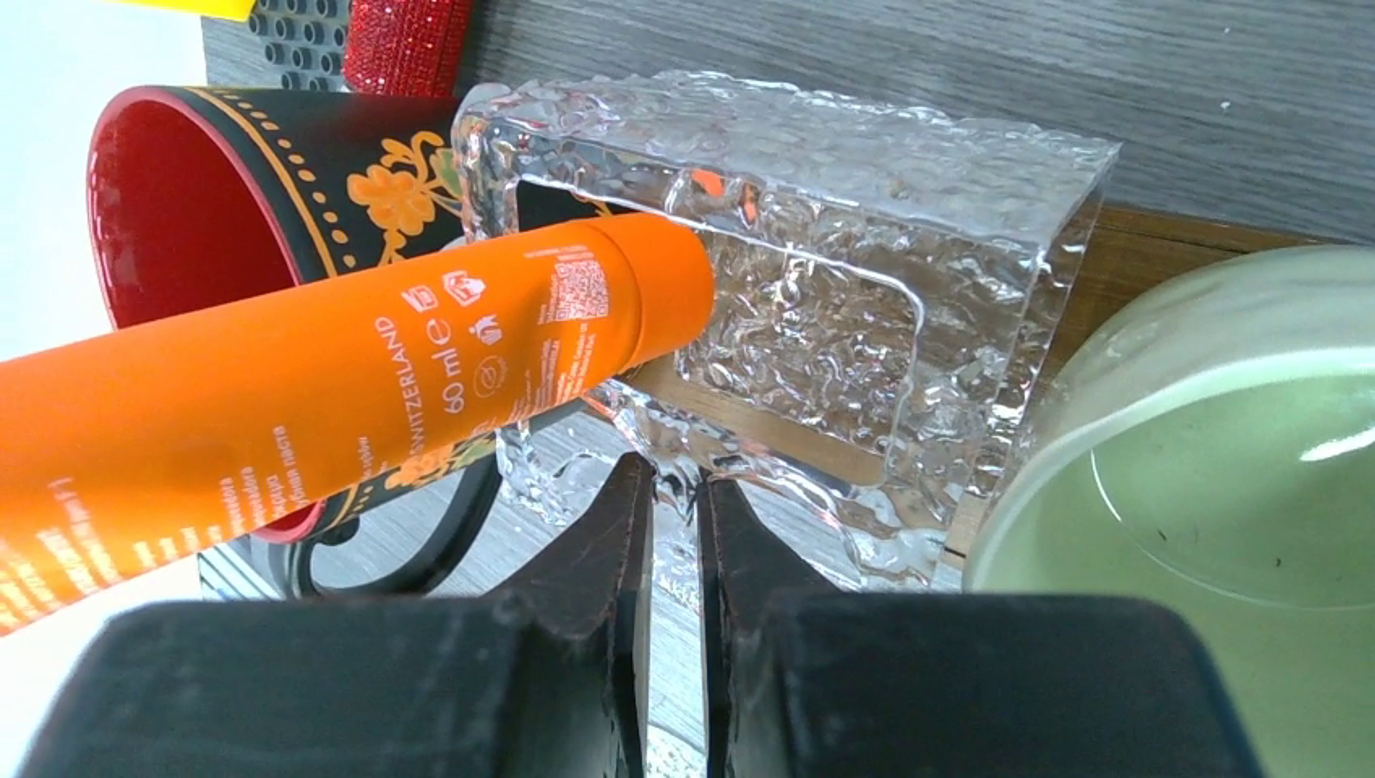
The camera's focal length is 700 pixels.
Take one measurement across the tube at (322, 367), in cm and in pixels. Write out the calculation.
Actual size ~ 2.5 cm
Endpoints: (290, 289), (367, 476)
Apparent size = sqrt((367 - 290)**2 + (476 - 289)**2) = 202 px
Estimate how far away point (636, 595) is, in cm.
7.7
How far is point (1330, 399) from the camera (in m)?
0.138
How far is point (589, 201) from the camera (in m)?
0.119
